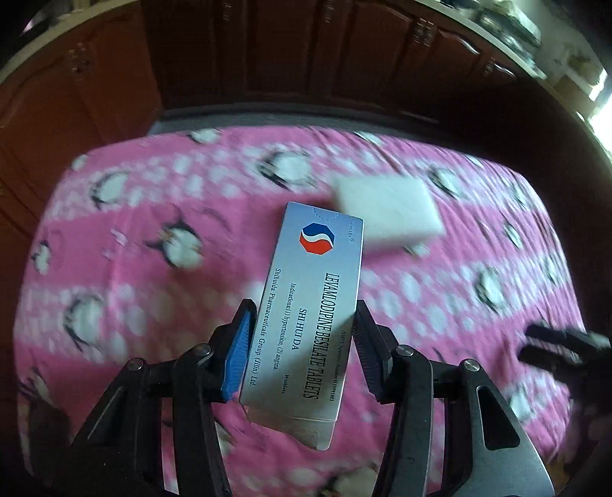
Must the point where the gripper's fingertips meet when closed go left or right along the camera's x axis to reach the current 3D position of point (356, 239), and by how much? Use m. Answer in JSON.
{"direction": "right", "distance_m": 0.029}

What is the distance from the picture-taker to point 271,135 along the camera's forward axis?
0.764ft

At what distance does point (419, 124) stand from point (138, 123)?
4.750 ft

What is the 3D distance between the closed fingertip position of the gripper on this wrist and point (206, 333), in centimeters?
7.2

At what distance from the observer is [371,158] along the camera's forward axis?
236 mm

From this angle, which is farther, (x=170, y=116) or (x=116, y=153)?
(x=170, y=116)

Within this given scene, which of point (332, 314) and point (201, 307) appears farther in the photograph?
point (201, 307)

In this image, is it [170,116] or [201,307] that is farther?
[170,116]

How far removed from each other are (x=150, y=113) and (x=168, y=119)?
0.474ft

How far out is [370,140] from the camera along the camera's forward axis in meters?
0.250

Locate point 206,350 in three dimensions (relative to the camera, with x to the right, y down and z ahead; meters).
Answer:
(-0.036, 0.037, 0.078)

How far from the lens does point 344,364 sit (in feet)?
0.321

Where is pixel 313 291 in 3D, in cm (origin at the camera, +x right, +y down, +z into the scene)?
(0.5, 2.0, 11.1)

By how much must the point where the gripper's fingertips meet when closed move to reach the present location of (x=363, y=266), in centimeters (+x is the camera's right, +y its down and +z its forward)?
(4.8, -2.3, 5.2)

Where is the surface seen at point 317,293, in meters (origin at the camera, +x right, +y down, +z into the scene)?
(0.007, 0.020, 0.111)

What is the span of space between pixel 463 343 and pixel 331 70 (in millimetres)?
1119

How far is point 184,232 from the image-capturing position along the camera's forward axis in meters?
0.175

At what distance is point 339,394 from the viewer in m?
0.091

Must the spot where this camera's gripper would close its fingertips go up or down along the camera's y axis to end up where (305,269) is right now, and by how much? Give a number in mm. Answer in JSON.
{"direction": "up", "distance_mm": 26}

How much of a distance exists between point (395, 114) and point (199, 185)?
4.076 feet

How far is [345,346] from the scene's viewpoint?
10.2 centimetres

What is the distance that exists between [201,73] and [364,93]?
2.570 ft

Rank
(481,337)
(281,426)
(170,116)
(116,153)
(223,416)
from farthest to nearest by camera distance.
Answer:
(170,116) → (116,153) → (481,337) → (223,416) → (281,426)

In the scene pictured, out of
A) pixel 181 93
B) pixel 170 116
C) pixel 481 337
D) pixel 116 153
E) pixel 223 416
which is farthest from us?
pixel 170 116

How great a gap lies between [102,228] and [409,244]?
0.921 ft

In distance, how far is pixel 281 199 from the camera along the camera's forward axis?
19.8cm

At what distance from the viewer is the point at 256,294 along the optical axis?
16.3cm
